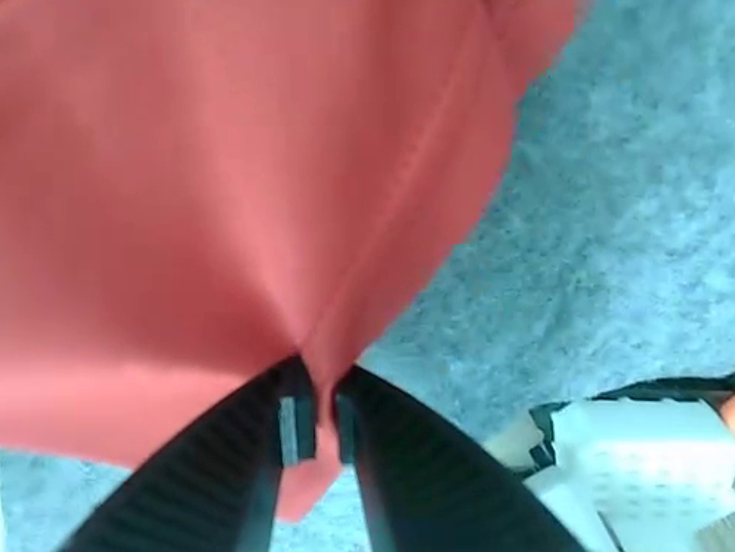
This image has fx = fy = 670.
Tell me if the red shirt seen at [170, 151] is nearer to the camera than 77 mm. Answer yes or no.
no

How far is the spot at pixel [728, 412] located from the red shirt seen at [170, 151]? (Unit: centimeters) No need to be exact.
My estimate is 19 cm.

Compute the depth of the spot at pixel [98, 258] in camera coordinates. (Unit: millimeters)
Depth: 113 mm.

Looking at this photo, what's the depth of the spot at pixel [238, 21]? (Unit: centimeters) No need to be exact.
10 cm.

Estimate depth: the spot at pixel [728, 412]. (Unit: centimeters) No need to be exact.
Estimated at 21 cm.

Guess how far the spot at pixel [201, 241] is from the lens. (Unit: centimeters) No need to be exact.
The camera is 12 cm from the spot at pixel [201, 241].

